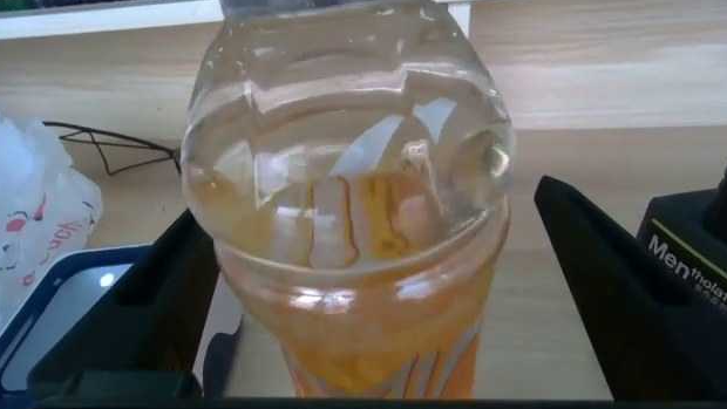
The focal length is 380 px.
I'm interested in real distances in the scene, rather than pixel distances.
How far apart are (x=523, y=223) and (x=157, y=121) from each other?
1.488 ft

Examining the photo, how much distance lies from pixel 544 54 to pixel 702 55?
15.0cm

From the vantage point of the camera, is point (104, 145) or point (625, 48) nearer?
point (625, 48)

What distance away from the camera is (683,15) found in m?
0.38

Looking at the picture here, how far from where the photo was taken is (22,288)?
26.0 cm

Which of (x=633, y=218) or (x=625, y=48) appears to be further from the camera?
(x=625, y=48)

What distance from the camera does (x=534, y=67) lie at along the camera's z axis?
0.42m

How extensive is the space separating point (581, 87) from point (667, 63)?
0.08 metres

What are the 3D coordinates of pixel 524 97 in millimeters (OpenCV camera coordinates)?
(186, -123, 446)

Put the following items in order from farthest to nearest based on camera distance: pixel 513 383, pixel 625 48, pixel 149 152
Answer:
pixel 149 152
pixel 625 48
pixel 513 383

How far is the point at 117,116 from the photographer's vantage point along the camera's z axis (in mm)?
505

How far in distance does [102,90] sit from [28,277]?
30.6 centimetres

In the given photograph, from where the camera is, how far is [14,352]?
17.1 centimetres

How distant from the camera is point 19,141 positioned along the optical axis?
30.8cm

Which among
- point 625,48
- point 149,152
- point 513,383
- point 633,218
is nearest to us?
point 513,383

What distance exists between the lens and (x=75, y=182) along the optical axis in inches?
13.37

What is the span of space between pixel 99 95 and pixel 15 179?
0.25 meters

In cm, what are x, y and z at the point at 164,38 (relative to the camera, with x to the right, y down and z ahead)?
(-22.4, -18.8, 43.5)

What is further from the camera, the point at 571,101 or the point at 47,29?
the point at 571,101

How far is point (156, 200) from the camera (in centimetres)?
40.7

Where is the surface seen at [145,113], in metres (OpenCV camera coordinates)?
(-0.279, -0.117, 0.494)

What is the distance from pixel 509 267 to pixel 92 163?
49.8cm

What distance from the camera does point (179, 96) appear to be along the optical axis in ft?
1.55
